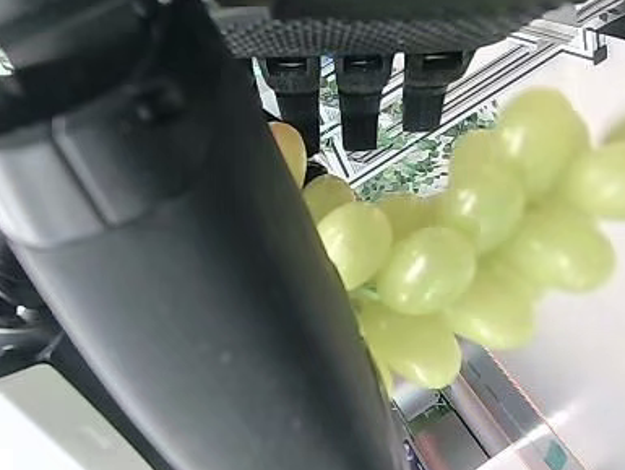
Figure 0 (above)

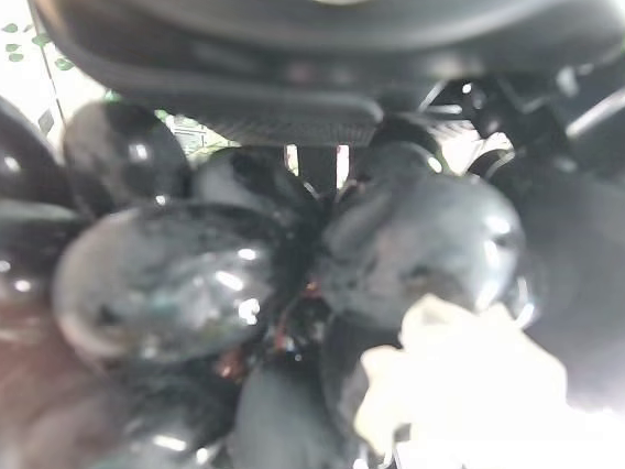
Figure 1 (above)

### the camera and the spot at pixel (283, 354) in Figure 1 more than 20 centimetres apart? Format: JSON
{"value": false}

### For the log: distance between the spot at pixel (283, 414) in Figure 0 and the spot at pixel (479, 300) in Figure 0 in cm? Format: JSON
{"value_cm": 9}

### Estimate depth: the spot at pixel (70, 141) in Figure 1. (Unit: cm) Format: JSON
{"value_cm": 7}

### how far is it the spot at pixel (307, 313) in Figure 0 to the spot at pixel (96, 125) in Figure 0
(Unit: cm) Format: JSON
{"value_cm": 3}

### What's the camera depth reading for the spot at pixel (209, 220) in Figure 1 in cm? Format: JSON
{"value_cm": 6}

